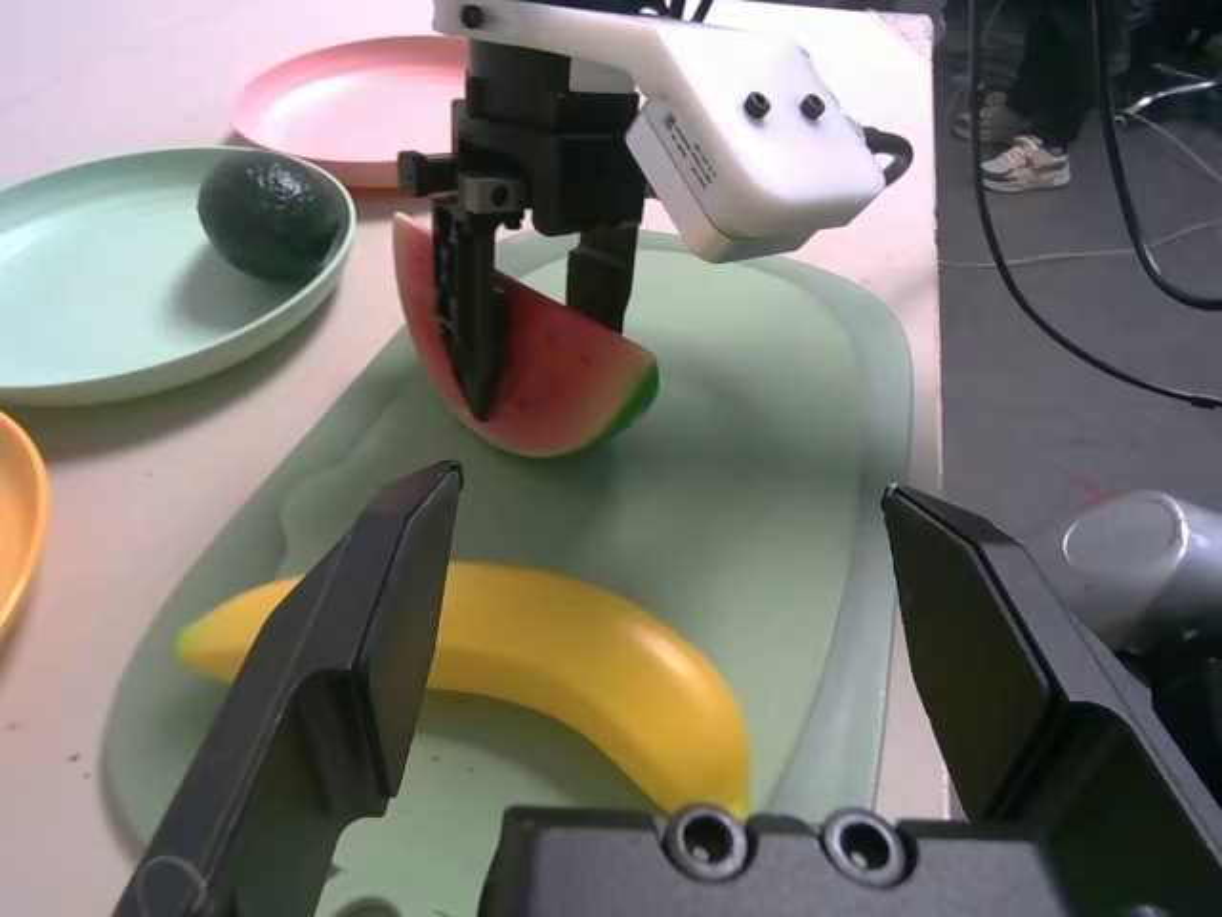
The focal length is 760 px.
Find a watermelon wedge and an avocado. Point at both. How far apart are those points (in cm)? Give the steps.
Watermelon wedge: pixel (526, 352), depth ≈ 25.6 cm
Avocado: pixel (270, 213), depth ≈ 32.4 cm
Offset across the image ≈ 13.7 cm
Depth offset = 32.4 - 25.6 = 6.8 cm
Distance = √(offset across the image² + depth offset²) = √(13.7² + 6.8²) = 15.3 cm
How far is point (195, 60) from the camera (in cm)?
55.1
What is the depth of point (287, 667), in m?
0.078
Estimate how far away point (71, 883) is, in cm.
18.8
